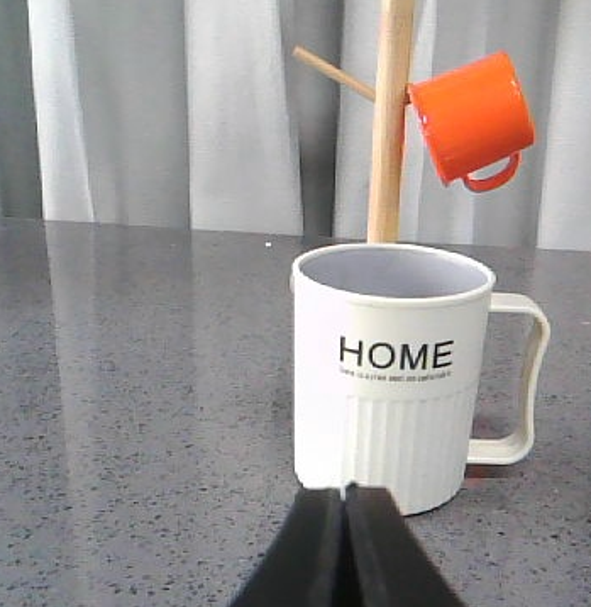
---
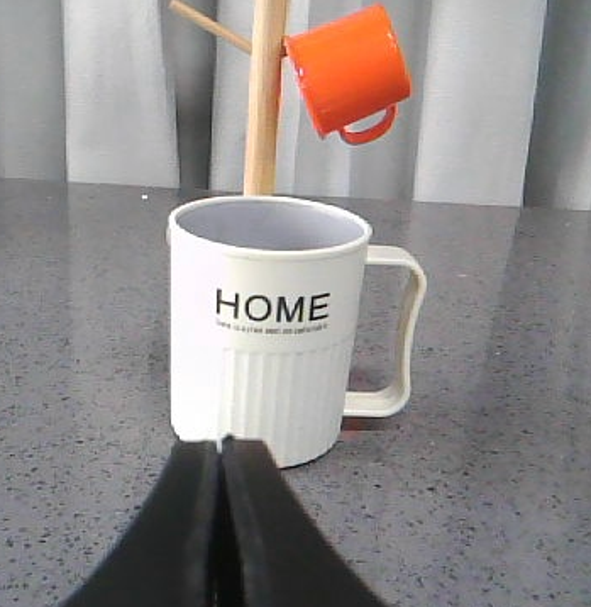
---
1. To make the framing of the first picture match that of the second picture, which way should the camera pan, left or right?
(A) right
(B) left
A
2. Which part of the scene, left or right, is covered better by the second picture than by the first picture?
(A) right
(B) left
A
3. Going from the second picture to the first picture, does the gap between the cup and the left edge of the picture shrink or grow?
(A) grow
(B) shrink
A
